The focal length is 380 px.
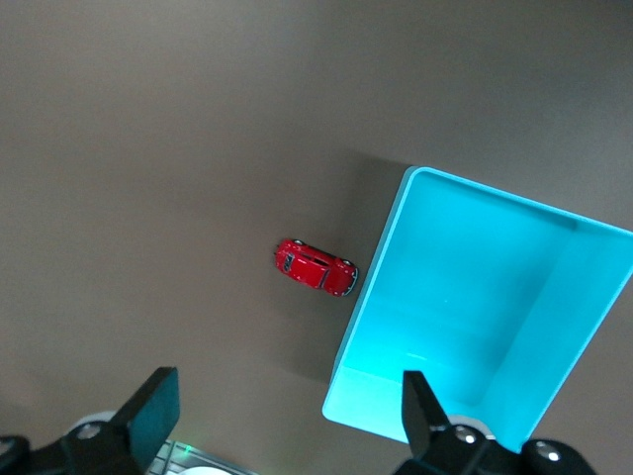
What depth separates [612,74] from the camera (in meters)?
0.395

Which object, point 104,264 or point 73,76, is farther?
point 104,264

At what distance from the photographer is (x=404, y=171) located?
0.445 meters

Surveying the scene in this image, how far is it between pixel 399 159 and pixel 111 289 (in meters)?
0.424

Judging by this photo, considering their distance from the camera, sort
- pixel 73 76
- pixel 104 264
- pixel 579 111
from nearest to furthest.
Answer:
pixel 579 111
pixel 73 76
pixel 104 264

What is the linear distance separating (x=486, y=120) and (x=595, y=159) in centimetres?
13.1

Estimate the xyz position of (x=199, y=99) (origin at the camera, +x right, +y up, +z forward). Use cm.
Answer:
(-13.9, 16.2, 44.3)

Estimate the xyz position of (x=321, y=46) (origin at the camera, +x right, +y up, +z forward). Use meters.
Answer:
(0.003, 0.210, 0.414)

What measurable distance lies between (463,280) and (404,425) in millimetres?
368

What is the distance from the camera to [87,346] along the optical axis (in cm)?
56.3

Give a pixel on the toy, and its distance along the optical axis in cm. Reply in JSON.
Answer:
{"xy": [316, 266], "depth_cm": 46.9}

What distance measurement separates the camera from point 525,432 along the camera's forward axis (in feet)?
1.419

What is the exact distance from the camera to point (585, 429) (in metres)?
0.522

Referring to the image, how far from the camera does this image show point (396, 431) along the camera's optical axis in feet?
1.543

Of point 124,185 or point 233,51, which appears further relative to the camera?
point 124,185

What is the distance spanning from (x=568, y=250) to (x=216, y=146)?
0.442m

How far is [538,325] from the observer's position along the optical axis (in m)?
0.477

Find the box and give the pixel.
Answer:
[374, 287]

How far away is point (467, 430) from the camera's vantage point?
10.5 cm
